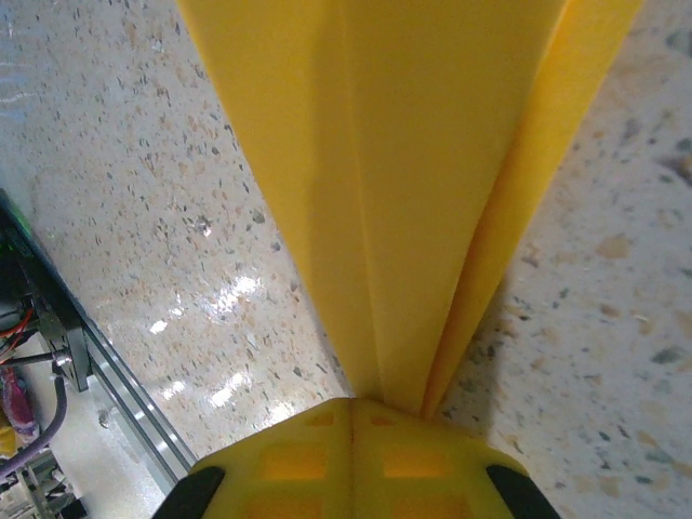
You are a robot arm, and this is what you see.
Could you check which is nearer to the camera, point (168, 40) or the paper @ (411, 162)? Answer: the paper @ (411, 162)
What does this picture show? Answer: A yellow gripper is at the narrow end of a folded yellow sheet above a shiny speckled surface, with some metal framing and wiring at the left edge.
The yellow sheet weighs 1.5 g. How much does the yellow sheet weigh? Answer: 1.5 g
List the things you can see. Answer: I can see yellow gripper fingers, a folded yellow sheet, a speckled surface, a metal rail or frame, and some cables.
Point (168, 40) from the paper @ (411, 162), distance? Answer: around 7.5 cm
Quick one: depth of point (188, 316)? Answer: around 14.5 cm
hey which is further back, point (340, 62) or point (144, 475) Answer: point (144, 475)
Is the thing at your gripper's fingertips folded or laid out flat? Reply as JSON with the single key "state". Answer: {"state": "folded"}
